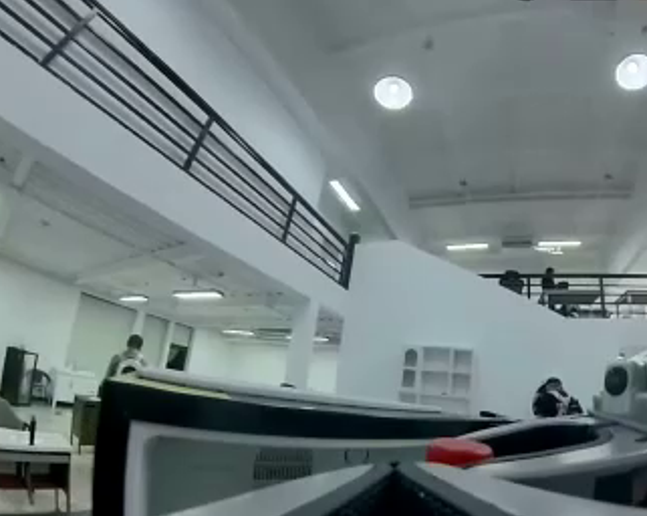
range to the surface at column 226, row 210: 10.6 ft
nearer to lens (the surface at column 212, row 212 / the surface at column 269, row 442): the surface at column 269, row 442
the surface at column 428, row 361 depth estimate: 12.3 ft
